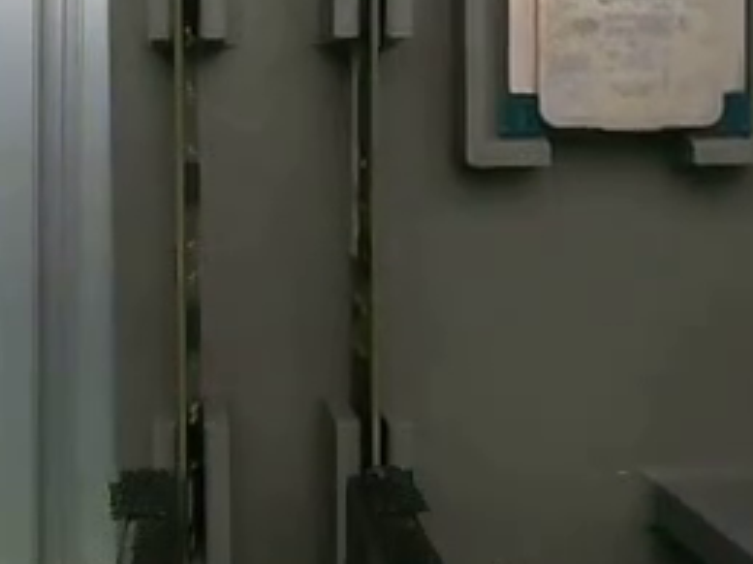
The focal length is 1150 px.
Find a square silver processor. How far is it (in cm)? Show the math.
Location: (626, 15)
Edge pixels: (510, 23), (742, 23)
Size in the image = 742 − 510 = 232 px
True size ≈ 4.8 cm
Distance from the camera = focal length × true size / size in the image = 1150 × 4.8 / 232 = 23.8 cm
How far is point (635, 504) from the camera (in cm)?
24.7
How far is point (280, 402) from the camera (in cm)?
24.4
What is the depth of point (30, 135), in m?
0.25
